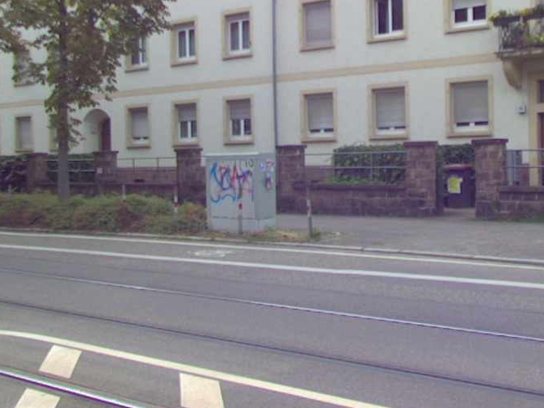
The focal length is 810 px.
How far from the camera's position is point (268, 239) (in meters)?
14.4

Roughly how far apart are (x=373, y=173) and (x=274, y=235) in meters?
4.52

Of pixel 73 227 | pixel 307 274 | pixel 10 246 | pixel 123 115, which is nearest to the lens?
pixel 307 274

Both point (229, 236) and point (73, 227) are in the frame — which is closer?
point (229, 236)

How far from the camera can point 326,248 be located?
1336 centimetres

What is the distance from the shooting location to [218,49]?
95.7 ft

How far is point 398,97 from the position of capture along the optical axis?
24.5m

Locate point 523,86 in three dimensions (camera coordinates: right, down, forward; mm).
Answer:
(6917, -3151, 21712)

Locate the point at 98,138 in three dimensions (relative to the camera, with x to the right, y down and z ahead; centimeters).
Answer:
(-743, -275, 3485)

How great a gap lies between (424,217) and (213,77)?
1428 cm

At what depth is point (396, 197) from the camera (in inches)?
693

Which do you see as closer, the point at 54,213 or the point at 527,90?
the point at 54,213

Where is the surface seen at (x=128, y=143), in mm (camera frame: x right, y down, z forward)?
(-5773, -2405, 32735)

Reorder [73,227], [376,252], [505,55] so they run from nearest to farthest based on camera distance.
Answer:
[376,252] → [73,227] → [505,55]

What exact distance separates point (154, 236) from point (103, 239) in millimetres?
959

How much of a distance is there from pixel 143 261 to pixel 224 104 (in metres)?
17.6

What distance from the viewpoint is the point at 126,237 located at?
16246 mm

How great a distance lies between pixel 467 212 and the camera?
59.9 feet

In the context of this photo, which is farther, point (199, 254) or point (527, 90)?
point (527, 90)

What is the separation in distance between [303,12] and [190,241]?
1377cm

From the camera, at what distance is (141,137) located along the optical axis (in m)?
32.5

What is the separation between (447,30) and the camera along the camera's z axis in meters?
23.0

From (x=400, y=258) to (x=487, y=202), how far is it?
208 inches
